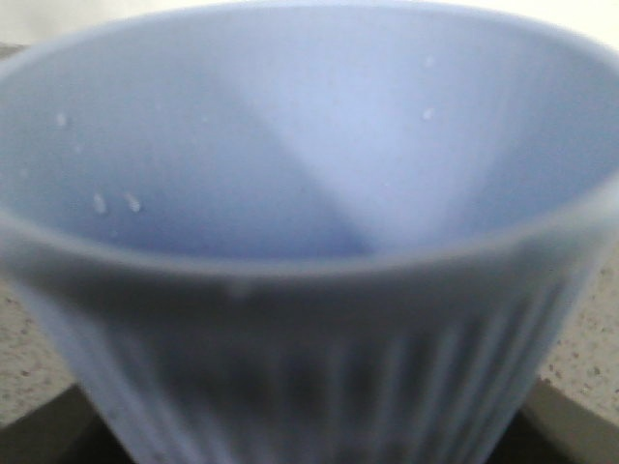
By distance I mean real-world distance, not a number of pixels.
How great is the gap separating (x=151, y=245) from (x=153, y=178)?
0.057 feet

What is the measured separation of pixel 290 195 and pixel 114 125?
0.053 meters

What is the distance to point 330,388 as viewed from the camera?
0.071 m

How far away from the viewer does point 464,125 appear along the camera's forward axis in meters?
0.125

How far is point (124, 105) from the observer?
114 mm

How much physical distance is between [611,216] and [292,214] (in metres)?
0.086

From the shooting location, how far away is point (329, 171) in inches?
5.58

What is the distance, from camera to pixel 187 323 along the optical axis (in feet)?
0.261

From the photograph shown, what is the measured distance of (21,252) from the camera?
11.0 cm

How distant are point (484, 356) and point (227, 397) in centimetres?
4.2

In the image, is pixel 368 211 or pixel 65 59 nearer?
pixel 65 59

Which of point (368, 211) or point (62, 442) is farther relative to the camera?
point (368, 211)

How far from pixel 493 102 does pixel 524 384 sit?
68 mm

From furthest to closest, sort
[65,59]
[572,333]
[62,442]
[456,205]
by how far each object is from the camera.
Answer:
1. [572,333]
2. [456,205]
3. [65,59]
4. [62,442]

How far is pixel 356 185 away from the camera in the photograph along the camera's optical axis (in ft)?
0.466

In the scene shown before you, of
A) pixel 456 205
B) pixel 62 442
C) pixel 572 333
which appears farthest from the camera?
pixel 572 333

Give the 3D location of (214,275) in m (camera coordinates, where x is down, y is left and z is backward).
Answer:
(0.010, 0.018, -0.091)

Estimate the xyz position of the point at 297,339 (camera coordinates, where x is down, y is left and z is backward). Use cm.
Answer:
(1.9, 0.1, -7.4)

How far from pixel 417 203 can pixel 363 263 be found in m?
0.050

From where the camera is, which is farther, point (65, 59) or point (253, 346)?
point (65, 59)

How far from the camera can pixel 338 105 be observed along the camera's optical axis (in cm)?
13.5

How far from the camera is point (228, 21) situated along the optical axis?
125mm

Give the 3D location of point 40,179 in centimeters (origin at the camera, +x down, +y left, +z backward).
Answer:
(-0.9, 5.7, -10.3)
